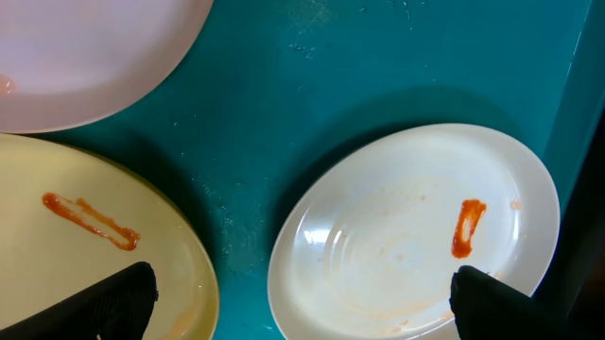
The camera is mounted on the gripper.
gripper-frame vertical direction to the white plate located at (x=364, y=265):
down
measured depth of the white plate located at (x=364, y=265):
20.3 centimeters
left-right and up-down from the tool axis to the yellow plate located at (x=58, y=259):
left by 13.7 centimeters / down by 4.8 centimeters
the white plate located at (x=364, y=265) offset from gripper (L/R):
right by 4.1 centimeters
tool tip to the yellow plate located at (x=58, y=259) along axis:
6.0 centimeters
